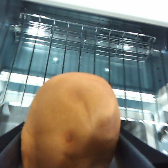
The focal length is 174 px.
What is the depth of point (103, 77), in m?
0.326
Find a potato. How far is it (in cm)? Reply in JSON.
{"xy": [71, 128], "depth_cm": 8.4}
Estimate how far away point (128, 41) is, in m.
0.338
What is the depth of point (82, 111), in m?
0.086
